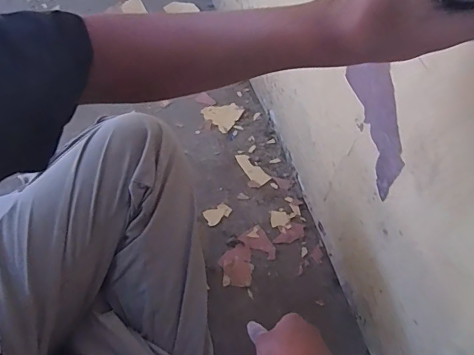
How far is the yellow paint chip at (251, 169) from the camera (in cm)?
84.0
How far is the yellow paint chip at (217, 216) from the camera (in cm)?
78.6
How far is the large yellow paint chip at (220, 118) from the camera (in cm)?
92.0
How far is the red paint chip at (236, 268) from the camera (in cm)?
73.8
